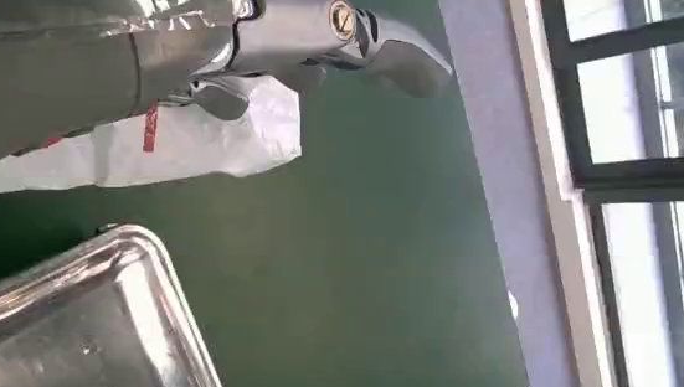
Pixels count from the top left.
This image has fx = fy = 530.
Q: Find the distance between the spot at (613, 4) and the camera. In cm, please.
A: about 232.2 centimetres
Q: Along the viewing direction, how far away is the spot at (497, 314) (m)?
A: about 0.637 metres
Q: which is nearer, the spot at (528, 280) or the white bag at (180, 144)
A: the white bag at (180, 144)
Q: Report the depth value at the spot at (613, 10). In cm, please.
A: about 232.6 centimetres
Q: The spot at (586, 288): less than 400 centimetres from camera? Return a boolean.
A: true
